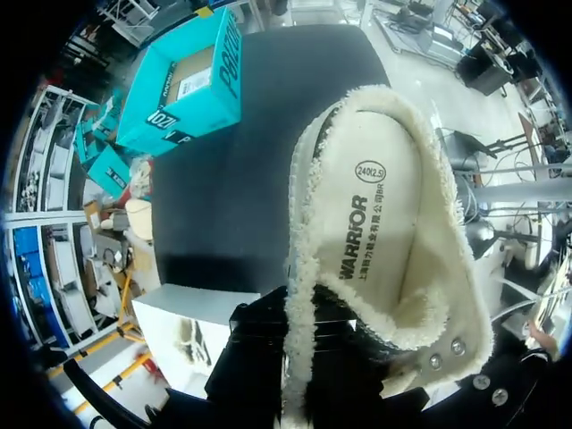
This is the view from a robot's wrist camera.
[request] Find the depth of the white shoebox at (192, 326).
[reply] ~28.4 centimeters.
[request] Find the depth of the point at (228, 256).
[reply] ~40.4 centimeters.
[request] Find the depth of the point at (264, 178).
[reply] ~38.8 centimeters.
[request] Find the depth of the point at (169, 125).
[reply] ~30.4 centimeters.
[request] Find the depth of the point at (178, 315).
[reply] ~27.1 centimeters.
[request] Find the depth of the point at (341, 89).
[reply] ~36.1 centimeters.
